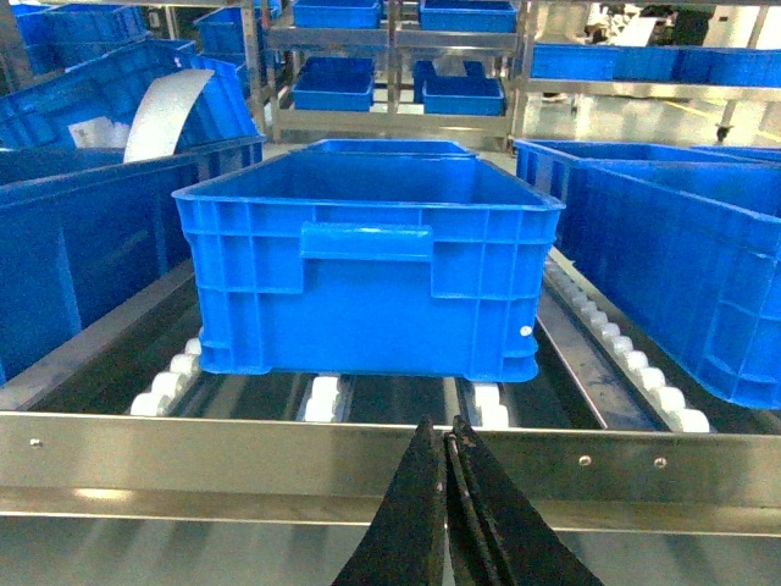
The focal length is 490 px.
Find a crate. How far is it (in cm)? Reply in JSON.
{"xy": [367, 270], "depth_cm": 40.6}
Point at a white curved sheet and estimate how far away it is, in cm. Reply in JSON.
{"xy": [165, 110], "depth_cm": 71.1}
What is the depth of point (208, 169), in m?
0.846
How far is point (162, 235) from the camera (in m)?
0.671
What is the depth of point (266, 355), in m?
0.441
